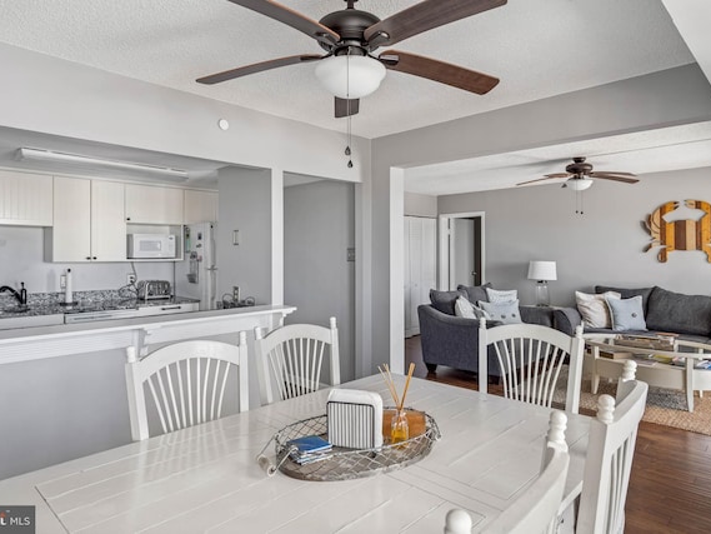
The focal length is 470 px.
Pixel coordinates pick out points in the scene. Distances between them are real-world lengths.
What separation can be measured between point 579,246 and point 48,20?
6609 mm

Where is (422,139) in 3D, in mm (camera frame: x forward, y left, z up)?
(3958, -567, 1074)

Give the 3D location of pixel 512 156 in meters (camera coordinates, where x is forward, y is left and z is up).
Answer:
(5.19, -1.73, 1.21)

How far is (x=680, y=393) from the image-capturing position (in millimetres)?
4555

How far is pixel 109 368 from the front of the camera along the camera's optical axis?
2.68m

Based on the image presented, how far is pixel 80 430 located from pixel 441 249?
263 inches

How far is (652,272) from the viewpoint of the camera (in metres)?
6.15

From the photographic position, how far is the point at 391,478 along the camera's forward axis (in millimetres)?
1276

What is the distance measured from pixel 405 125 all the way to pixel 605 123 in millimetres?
1497

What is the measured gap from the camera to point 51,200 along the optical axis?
4526 millimetres

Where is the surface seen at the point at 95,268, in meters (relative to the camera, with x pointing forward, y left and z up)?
(5.13, 2.87, -0.01)

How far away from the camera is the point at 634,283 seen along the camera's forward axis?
20.7 ft

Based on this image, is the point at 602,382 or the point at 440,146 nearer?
the point at 440,146

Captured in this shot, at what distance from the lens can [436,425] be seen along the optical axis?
1.63 metres

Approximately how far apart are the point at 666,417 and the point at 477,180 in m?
3.84

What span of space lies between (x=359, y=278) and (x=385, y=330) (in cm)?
55

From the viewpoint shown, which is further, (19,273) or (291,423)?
(19,273)

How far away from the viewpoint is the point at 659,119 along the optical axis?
2.84m

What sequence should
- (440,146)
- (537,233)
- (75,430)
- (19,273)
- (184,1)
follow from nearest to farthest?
1. (184,1)
2. (75,430)
3. (440,146)
4. (19,273)
5. (537,233)

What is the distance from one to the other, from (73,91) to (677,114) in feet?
11.3

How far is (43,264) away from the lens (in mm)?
4784

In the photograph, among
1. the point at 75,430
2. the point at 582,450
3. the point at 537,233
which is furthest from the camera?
the point at 537,233

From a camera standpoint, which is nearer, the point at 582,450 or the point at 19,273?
the point at 582,450
